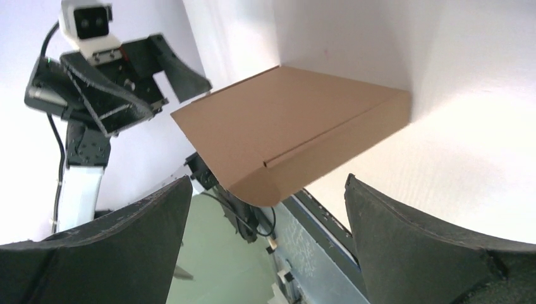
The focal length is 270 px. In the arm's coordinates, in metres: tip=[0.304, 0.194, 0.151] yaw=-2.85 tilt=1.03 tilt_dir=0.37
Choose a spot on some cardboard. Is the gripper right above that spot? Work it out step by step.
Cardboard: pixel (274, 130)
Spot straight below the gripper: (438, 92)
Gap right in the picture ≈ -0.050 m
Gap up in the picture ≈ -0.029 m
Picture right, in the arm's axes = (cos(yaw), sin(yaw)) = (cos(-2.85), sin(-2.85)) = (-0.958, -0.287)
Picture up, in the arm's axes = (-sin(yaw), cos(yaw)) = (0.287, -0.958)
Move = gap right · picture right + gap up · picture up = -0.050 · (-0.958, -0.287) + (-0.029) · (0.287, -0.958) = (0.040, 0.042) m
New position = tip + move = (0.304, 0.194) + (0.040, 0.042) = (0.344, 0.236) m
Distance to move = √(0.040² + 0.042²) = 0.058 m
Lined up (within 0.02 m)? 0.058 ≥ 0.02, so no
